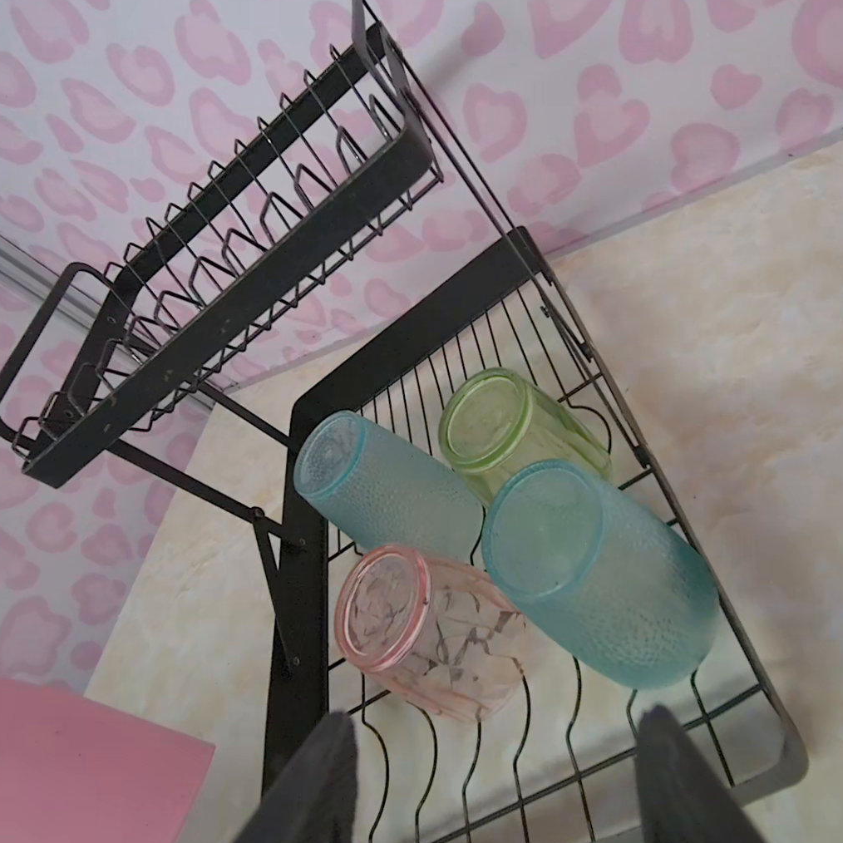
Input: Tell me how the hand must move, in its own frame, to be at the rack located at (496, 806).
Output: 0.3cm to the right; 22.1cm down; 12.2cm forward
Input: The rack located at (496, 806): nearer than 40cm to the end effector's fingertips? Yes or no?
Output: yes
